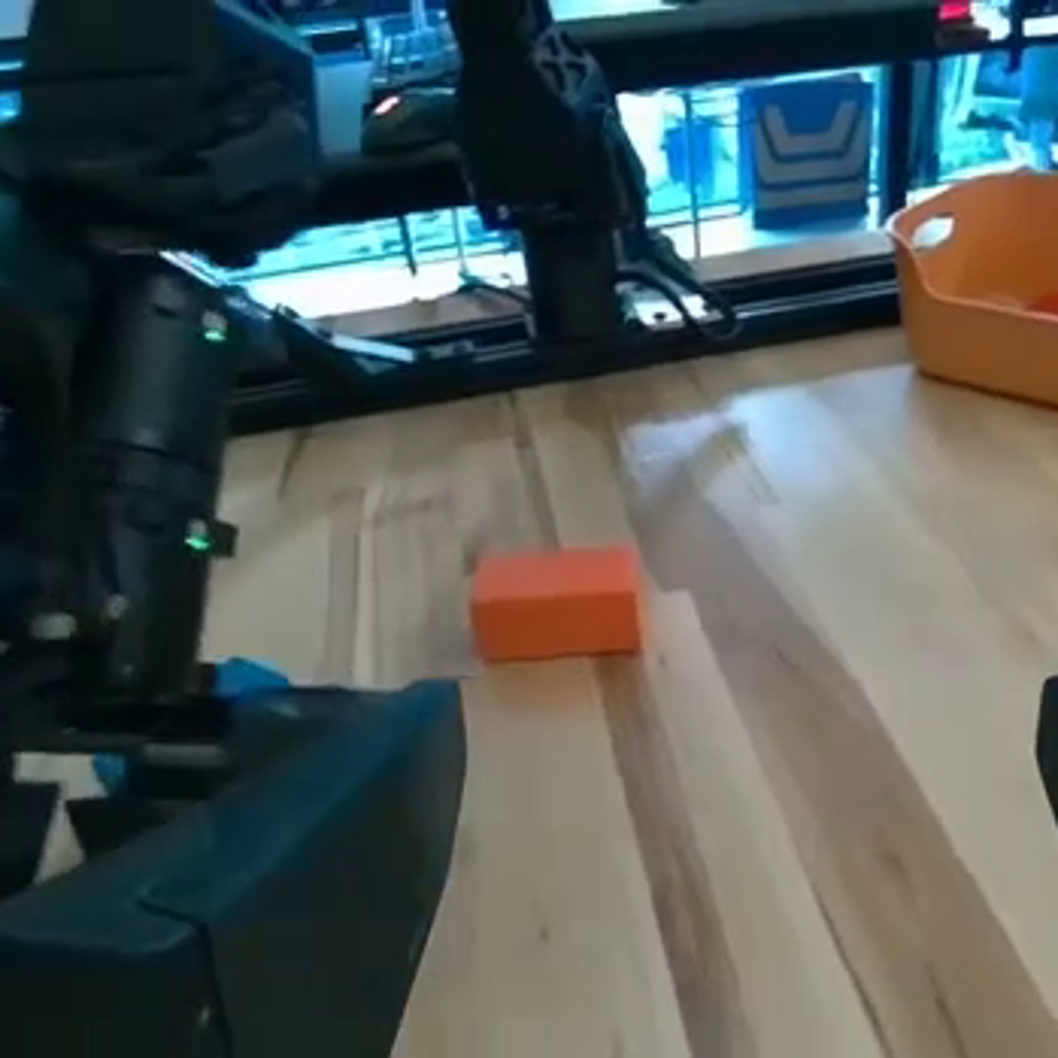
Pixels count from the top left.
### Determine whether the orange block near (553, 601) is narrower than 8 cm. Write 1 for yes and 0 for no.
1

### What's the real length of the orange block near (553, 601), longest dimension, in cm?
6.0 cm.

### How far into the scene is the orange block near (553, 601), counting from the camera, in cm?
35.3 cm.

